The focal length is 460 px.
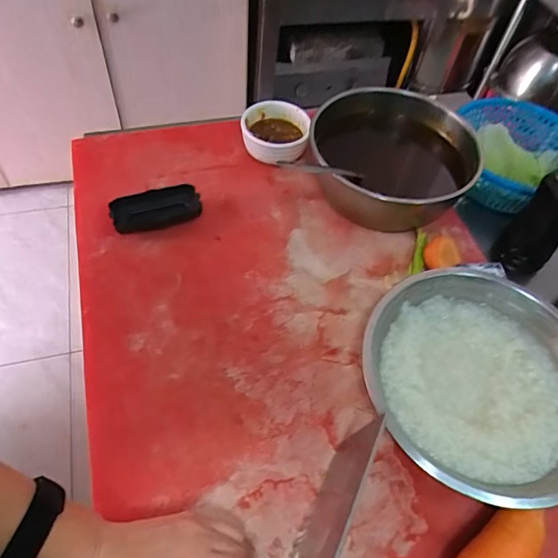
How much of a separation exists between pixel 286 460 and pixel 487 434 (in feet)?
0.615

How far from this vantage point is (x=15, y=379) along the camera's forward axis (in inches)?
49.58

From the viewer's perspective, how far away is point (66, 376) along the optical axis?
125.8 cm

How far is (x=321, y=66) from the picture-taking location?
1419mm

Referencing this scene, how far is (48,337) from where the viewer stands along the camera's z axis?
1.300 meters

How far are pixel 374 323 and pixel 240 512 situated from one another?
21.4 centimetres

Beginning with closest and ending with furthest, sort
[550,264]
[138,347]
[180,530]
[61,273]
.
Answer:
1. [180,530]
2. [138,347]
3. [550,264]
4. [61,273]

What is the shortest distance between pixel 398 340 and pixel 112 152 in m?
0.485

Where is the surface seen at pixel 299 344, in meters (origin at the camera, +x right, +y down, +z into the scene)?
(0.023, 0.074, 0.512)

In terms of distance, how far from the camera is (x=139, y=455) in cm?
43.3

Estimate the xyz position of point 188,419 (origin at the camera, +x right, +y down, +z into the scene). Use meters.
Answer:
(-0.089, 0.140, 0.455)

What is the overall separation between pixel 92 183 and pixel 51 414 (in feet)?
2.845

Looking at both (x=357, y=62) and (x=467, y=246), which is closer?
(x=467, y=246)

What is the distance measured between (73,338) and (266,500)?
3.377ft

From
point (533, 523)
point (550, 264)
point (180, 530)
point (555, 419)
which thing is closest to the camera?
point (180, 530)

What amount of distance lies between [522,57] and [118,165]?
130.5cm

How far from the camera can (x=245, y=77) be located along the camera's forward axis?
5.635ft

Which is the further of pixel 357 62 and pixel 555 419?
pixel 357 62

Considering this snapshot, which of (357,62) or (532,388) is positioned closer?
(532,388)

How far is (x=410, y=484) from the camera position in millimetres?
437

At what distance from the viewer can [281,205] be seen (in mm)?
628

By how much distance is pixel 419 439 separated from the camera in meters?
0.410

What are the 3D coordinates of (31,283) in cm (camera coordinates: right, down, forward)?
(-76.7, 1.3, 142.1)
